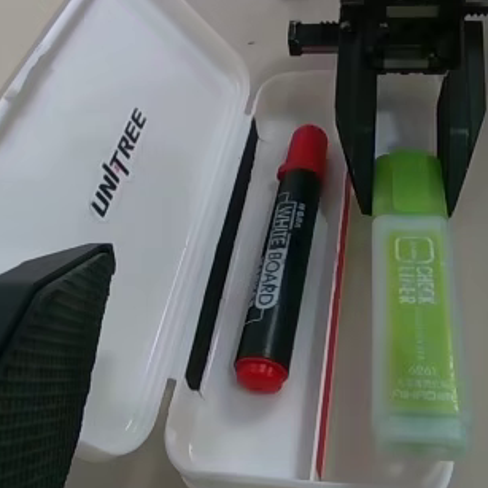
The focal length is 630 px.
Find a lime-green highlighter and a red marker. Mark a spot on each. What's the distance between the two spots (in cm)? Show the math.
Lime-green highlighter: pixel (417, 302), depth: about 19.5 cm
Red marker: pixel (277, 258), depth: about 23.5 cm
Offset across the image: about 4.5 cm
Depth offset = 23.5 - 19.5 = 4.0 cm
Distance = sqrt(offset across the image^2 + depth offset^2) = sqrt(4.5^2 + 4.0^2) = 6.0 cm
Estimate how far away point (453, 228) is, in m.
0.240
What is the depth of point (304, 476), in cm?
18.8
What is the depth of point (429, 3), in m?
0.214
